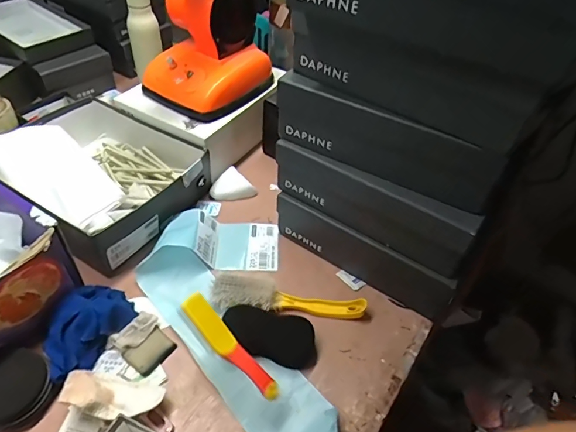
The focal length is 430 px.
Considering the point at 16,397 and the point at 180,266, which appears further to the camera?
the point at 180,266

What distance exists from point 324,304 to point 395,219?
170 millimetres

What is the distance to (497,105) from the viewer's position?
450 millimetres

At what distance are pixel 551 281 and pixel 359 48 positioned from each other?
2.614ft

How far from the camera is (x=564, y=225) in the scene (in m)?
1.12

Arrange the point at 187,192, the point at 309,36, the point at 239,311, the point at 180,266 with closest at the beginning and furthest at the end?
the point at 309,36 → the point at 239,311 → the point at 180,266 → the point at 187,192

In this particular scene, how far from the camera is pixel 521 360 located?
0.99m

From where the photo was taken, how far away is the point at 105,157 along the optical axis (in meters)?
0.82

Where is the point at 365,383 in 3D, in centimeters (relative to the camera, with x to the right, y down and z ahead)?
(10.3, 22.2, 56.9)

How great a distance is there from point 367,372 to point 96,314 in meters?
0.37

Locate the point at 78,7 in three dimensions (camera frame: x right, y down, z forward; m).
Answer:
(-0.471, -0.467, 0.961)

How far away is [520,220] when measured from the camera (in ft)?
3.27

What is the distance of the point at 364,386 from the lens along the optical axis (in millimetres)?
565

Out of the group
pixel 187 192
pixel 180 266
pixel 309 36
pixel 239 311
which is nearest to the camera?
pixel 309 36

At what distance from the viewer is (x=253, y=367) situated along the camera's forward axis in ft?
1.69

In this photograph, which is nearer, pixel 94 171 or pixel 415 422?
pixel 94 171

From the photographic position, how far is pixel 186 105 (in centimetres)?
76.5

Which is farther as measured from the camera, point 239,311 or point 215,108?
point 215,108

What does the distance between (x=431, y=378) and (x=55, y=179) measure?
821 millimetres

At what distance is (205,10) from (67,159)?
33.8cm

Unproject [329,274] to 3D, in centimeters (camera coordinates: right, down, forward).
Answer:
(6.7, 9.5, 69.3)

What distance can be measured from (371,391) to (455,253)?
21.0cm

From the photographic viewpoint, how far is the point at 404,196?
0.55 m
